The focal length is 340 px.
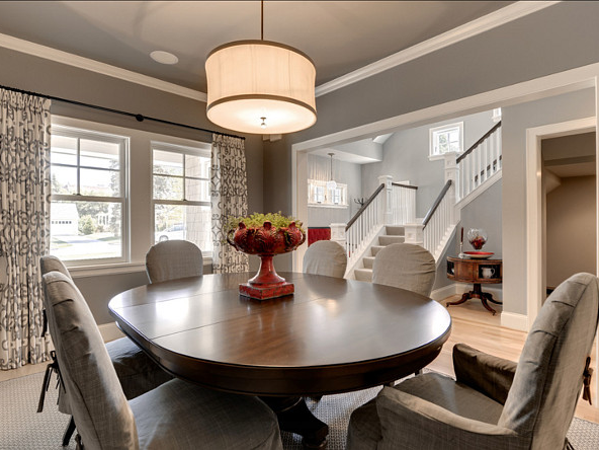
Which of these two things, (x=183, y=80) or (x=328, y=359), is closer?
(x=328, y=359)

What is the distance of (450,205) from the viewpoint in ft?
18.5

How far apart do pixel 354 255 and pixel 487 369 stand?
4348mm

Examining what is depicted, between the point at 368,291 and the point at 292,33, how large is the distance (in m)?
2.14

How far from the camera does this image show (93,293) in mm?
3277

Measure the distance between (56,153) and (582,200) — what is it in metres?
7.34

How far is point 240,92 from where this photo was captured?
1.69 metres

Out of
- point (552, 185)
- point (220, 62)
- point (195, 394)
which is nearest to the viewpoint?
point (195, 394)

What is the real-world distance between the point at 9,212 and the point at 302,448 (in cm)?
288

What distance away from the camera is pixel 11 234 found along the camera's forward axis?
2.76 m

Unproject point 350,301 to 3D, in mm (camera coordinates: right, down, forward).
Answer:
(266, 396, 1741)

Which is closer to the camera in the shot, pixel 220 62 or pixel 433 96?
pixel 220 62

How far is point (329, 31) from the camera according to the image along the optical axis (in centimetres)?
271

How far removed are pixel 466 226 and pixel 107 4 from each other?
5.27m

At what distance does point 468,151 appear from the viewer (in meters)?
5.59

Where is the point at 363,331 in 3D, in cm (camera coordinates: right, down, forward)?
(24, 40, 127)

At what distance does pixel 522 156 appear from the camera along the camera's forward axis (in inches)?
145

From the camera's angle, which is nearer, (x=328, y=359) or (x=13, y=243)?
(x=328, y=359)

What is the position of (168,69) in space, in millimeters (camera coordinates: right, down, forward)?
(-1318, -1565, 3397)

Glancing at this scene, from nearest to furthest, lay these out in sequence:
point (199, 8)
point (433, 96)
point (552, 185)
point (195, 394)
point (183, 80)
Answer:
1. point (195, 394)
2. point (199, 8)
3. point (433, 96)
4. point (183, 80)
5. point (552, 185)

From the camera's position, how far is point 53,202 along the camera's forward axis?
3153mm

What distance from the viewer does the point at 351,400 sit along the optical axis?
88.2 inches

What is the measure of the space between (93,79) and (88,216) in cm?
133
